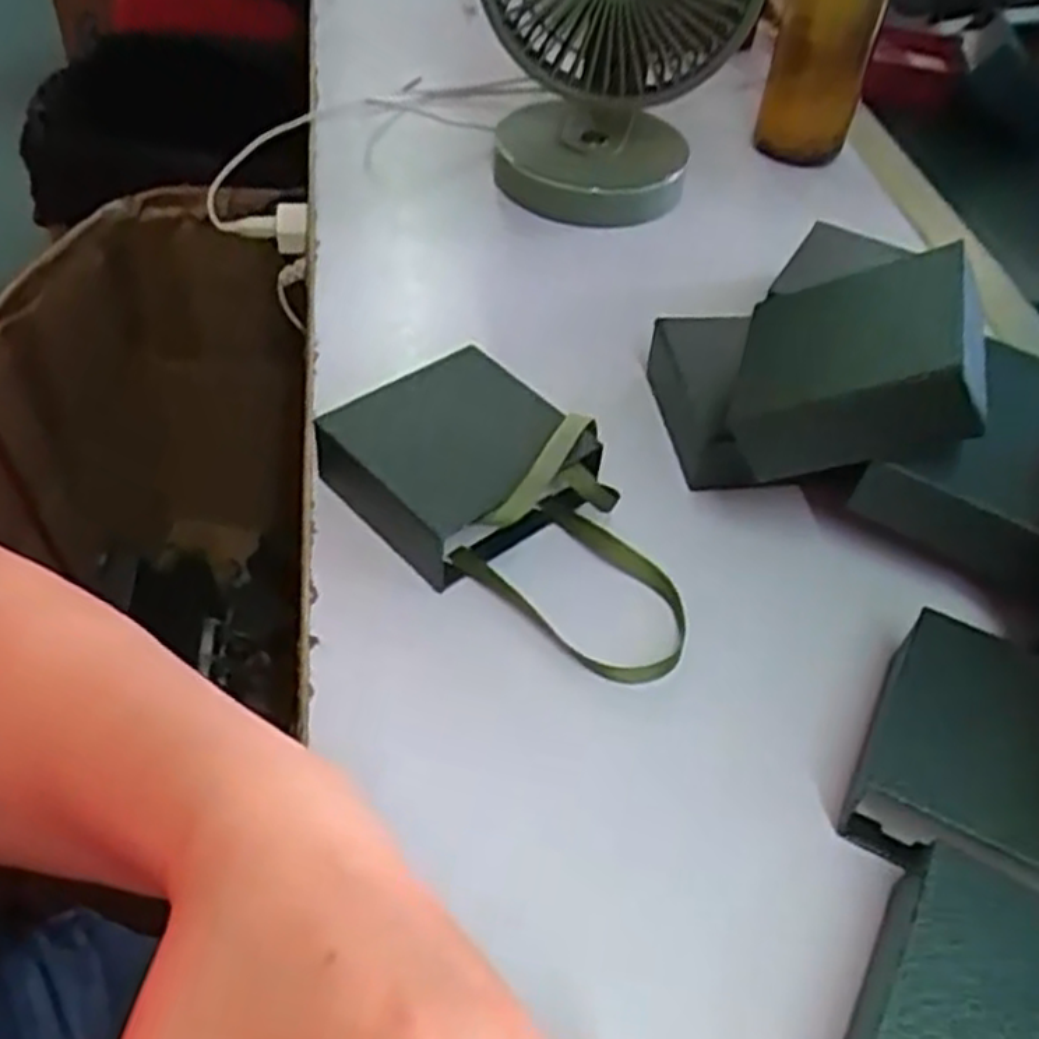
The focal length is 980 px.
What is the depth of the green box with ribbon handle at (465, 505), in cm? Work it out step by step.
Edge pixels: (316, 418), (684, 649)
Physical span ≈ 18.8 cm
Apparent span = sqrt((684 - 316)^2 + (649 - 418)^2) = 434 px
Distance from the camera = focal length * physical span / apparent span = 980 * 18.8 / 434 = 42.5 cm
